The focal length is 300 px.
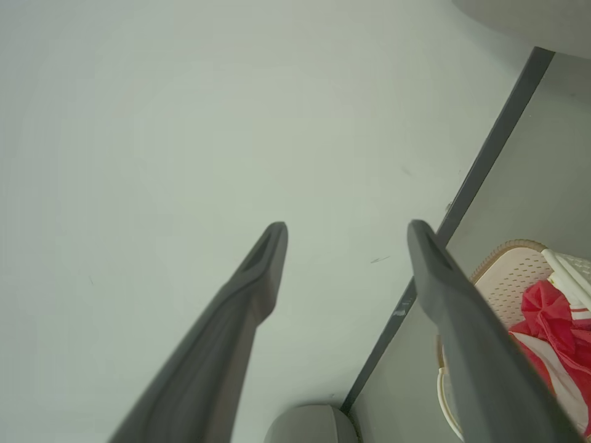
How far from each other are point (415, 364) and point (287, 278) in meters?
0.43

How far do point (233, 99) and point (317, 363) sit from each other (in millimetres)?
884

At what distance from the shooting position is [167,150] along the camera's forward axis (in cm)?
53.7

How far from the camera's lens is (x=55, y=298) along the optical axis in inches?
27.69

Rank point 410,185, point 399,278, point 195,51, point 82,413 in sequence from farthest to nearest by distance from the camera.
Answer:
point 82,413
point 399,278
point 410,185
point 195,51

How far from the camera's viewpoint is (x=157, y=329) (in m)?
0.83

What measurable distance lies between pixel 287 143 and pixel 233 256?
296 millimetres

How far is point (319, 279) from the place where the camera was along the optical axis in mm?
774

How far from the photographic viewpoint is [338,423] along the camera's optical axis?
1104 mm

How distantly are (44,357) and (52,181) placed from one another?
545mm

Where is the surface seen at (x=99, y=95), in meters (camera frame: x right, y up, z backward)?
(-0.284, 0.185, -0.471)

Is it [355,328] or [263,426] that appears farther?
[263,426]

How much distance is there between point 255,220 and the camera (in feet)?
2.12

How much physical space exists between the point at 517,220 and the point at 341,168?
0.34 metres

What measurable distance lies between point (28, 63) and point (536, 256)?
735mm

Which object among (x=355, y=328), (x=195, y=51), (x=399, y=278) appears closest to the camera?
(x=195, y=51)

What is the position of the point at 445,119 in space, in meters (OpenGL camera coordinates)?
(0.275, 0.188, -0.532)

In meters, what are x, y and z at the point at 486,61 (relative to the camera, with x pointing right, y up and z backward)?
(0.318, 0.268, -0.471)

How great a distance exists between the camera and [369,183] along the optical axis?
1.988 feet

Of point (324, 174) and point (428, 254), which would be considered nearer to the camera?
point (428, 254)

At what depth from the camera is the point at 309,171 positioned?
58.3cm

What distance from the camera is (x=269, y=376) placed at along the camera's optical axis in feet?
3.48

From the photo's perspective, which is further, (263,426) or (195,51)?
(263,426)
